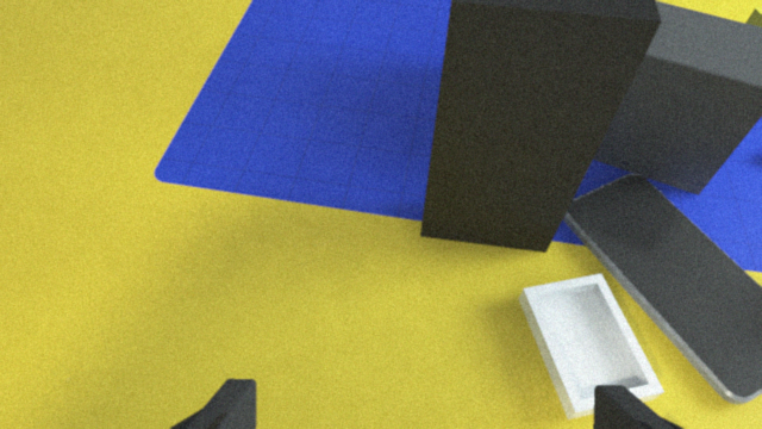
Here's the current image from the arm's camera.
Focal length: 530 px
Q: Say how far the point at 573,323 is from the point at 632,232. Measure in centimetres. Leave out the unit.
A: 8
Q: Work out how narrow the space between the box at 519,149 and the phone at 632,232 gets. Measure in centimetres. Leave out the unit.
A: 1
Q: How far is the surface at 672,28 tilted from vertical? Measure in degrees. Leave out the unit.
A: 90
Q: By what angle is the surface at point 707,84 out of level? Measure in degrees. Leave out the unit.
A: 90
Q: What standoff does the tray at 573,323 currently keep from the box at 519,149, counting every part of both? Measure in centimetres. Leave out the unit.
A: 3
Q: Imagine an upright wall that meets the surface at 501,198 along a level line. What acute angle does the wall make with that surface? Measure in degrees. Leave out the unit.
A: 0
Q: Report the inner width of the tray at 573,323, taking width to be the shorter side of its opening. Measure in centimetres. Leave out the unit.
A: 4
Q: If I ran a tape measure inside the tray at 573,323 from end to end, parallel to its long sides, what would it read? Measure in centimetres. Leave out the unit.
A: 6
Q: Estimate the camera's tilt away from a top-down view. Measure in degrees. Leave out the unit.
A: 36
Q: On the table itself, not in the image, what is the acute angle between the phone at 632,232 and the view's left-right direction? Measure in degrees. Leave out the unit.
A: 62
